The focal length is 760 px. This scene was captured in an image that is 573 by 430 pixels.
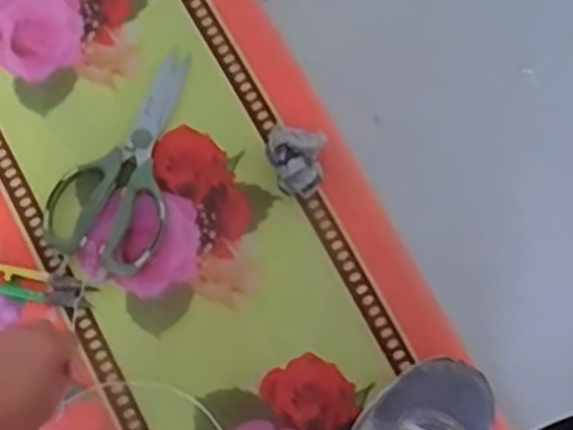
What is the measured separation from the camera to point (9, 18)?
701 millimetres

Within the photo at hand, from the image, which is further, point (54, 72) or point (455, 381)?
point (54, 72)

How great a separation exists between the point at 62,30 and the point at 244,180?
0.221 metres

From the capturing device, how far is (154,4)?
705mm

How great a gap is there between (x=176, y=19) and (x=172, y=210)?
17.9cm

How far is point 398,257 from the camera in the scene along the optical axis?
68.5 centimetres

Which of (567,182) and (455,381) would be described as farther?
(567,182)

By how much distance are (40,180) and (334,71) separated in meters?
0.282

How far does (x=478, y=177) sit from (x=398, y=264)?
0.104 meters

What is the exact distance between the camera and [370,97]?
69.8 cm

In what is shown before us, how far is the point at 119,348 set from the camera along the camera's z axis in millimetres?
644

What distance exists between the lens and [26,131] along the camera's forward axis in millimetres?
679

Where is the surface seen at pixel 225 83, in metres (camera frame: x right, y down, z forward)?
(-0.055, -0.119, 0.690)

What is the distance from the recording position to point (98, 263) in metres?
0.651

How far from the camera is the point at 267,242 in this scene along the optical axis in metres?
0.665

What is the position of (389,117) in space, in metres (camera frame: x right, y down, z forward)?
(0.094, -0.089, 0.696)

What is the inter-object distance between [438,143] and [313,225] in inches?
5.35

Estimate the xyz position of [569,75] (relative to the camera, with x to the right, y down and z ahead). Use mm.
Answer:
(257, -127, 704)

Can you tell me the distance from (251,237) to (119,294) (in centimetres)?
12.4

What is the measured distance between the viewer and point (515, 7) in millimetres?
713
